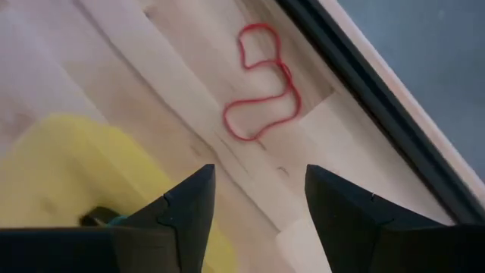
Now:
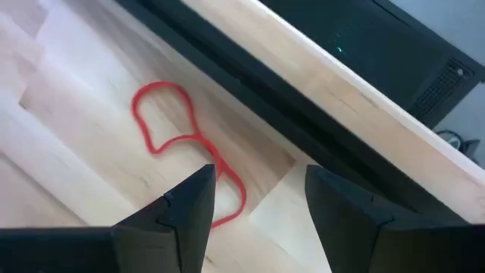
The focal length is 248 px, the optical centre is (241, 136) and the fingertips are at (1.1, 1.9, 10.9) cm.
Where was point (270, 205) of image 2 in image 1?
[315, 117]
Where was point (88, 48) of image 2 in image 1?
out of view
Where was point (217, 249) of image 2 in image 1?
[273, 138]
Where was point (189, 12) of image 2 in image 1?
out of view
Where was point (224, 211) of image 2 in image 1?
[283, 115]
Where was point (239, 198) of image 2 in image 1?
[295, 109]
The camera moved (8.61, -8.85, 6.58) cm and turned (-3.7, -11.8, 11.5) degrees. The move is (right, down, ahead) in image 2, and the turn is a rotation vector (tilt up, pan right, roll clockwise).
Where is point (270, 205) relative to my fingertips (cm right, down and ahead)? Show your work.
Match in image 1: (315, 117)
Lens distortion: small
Corrected for the turn = (315, 117) rotated by (3.7, 11.8, -11.5) degrees = (368, 77)
Shift in y = 77 − 205 = -128 px
Pixels from centre = 77 − 136 = -59 px
Depth = (focal length × move down − pixels from centre × move ahead) ÷ shift = (248 × (-8.85) − (-59) × 6.58) ÷ (-128) = (-2194.8 − (-388.22)) ÷ (-128) = -1806.58 ÷ (-128) = 14.1 cm
Right of the camera = (x − centre x) × depth ÷ focal length = (270 − 241) × 14.1 ÷ 248 = 1.6 cm
Down from the camera = (y − centre y) × depth ÷ focal length = (205 − 136) × 14.1 ÷ 248 = 3.9 cm
From the fingertips = (right, down, depth) − fingertips = (1.6, 3.9, 14.1) − (1.1, 1.9, 10.9) = (0.5, 2.0, 3.2) cm
Between the fingers? no
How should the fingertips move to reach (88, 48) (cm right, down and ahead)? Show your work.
Match in image 1: out of view, so can't triangulate
Depth by eye ≈ 14.8 cm
Right of the camera ≈ -9.3 cm
Down from the camera ≈ -5.3 cm
From the fingertips = (right, down, depth) − fingertips = (-9.3, -5.3, 14.8) − (1.1, 1.9, 10.9) = (-10.4, -7.2, 3.9) cm
Between the fingers? no
